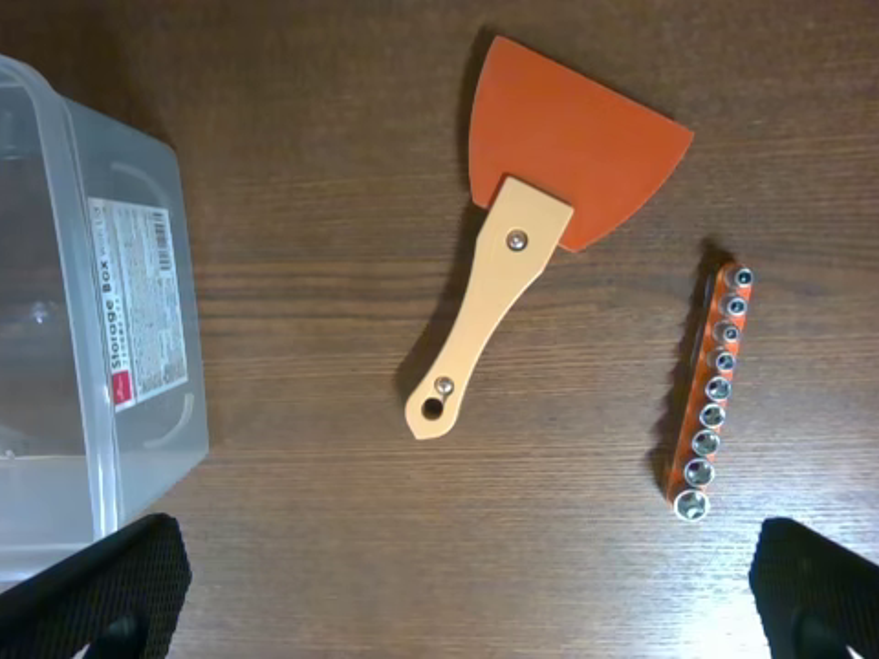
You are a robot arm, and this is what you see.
To group a napkin with the socket strip, which side of the photo, right or left, should it be placed on?
=> Right.
Where should a robot be, left or right of the socket strip, to pull it away from the side edge of the picture it's nearest?
=> Left.
